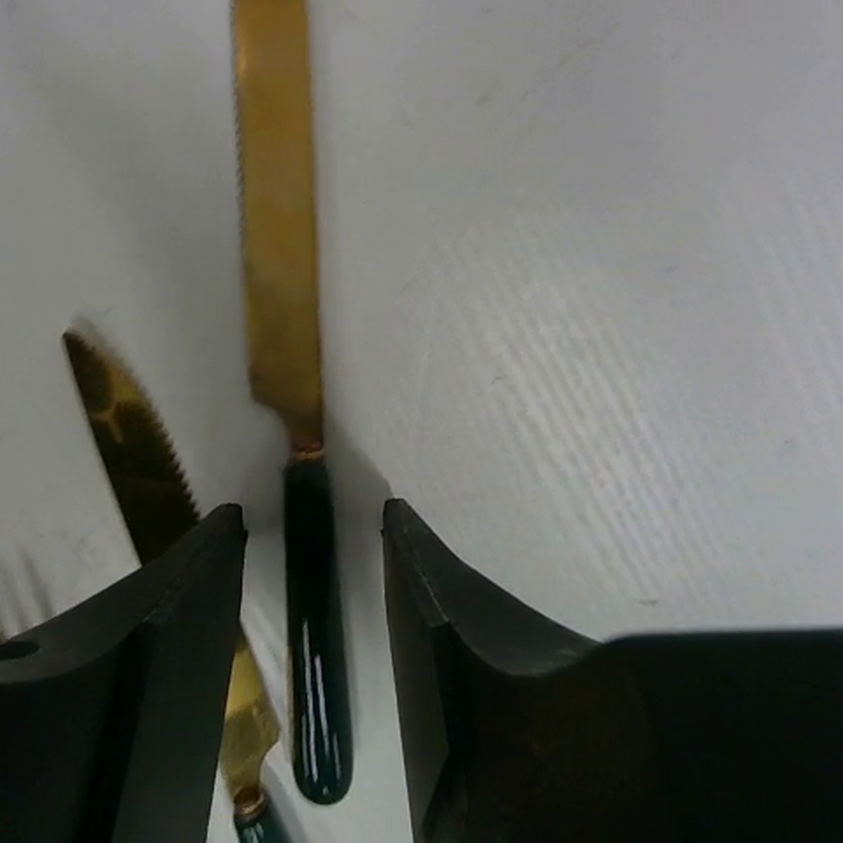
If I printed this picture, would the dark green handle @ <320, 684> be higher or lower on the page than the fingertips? lower
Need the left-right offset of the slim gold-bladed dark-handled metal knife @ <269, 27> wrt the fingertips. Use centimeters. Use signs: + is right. -0.7
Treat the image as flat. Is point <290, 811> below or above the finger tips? below
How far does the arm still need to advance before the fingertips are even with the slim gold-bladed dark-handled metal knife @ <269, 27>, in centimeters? 5.7
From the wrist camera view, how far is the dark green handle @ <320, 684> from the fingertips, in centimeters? 3.8
